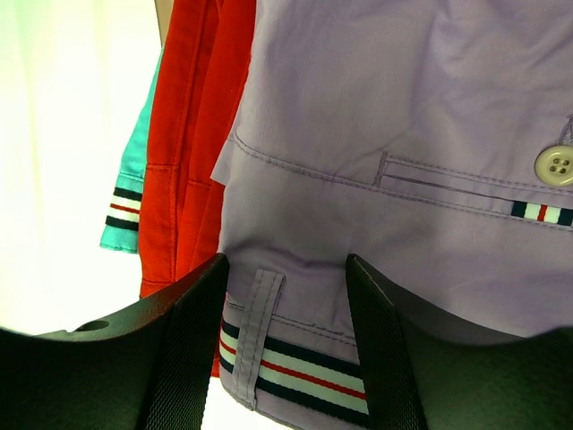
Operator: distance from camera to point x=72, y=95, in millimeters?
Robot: Roughly 391 mm.
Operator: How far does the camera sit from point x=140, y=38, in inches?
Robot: Roughly 13.8 in.
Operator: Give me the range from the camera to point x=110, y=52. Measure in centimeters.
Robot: Roughly 36.8 cm.
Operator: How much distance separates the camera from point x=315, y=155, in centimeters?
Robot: Roughly 14.1 cm.
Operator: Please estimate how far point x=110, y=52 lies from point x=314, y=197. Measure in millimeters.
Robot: Roughly 346 mm.
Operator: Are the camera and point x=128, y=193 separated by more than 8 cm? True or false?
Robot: True.
